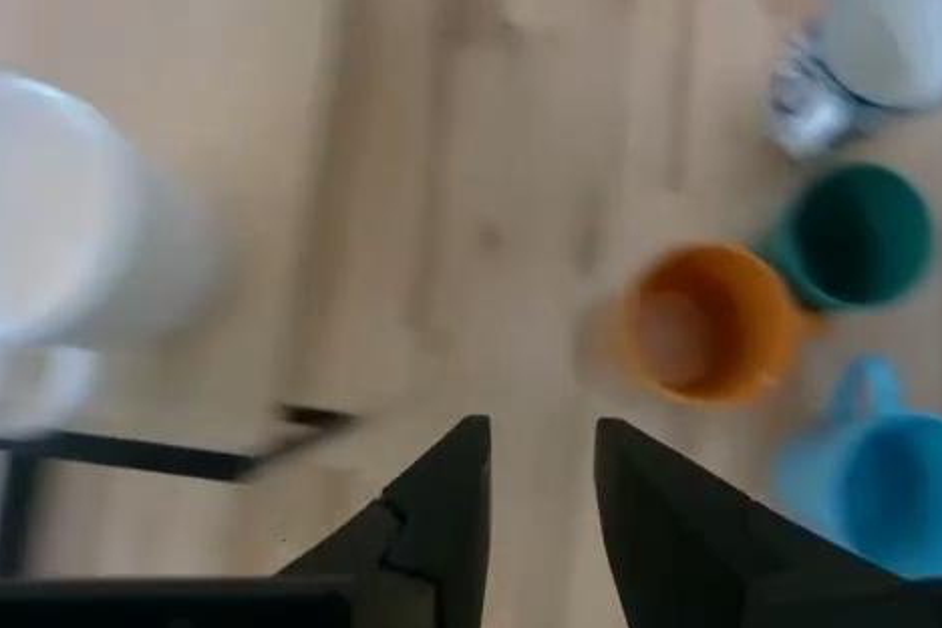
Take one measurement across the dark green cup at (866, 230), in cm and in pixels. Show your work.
True span: about 8.3 cm
Opposite edges: (794, 290), (917, 189)
Span in pixels = sqrt((917 - 794)^2 + (290 - 189)^2) = 159 px
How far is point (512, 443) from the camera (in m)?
0.426
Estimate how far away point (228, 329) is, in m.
0.290
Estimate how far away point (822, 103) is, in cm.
34.2
